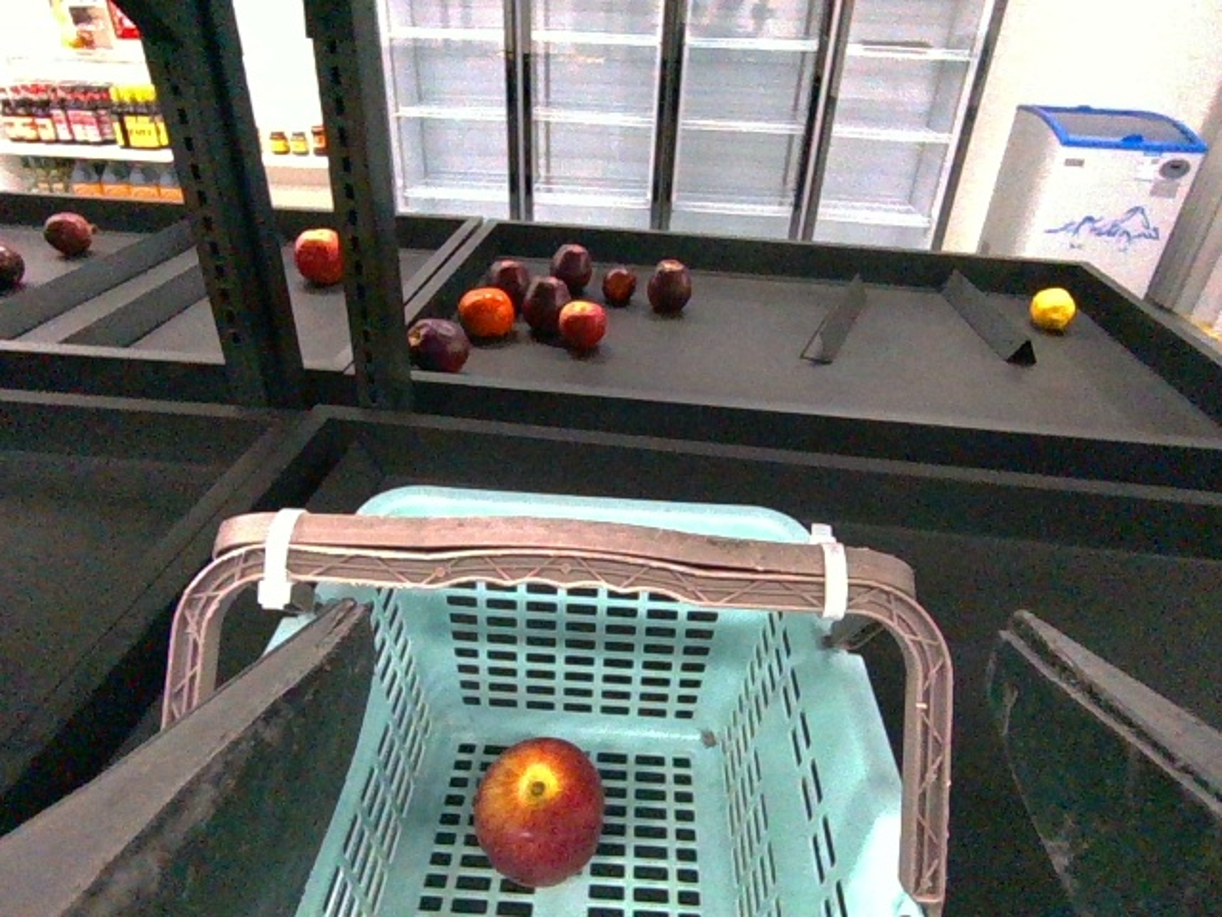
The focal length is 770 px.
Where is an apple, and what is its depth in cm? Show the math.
Position in the image: (541, 810)
Edge pixels: (474, 812), (604, 812)
Apparent size = 604 - 474 = 130 px
True size ≈ 7.6 cm
Distance = focal length * true size / apparent size = 770 * 7.6 / 130 = 45.0 cm
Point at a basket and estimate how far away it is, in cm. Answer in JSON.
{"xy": [842, 767], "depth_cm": 33.4}
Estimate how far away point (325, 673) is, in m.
0.085
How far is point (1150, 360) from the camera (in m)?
1.221
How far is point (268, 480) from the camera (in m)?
0.707
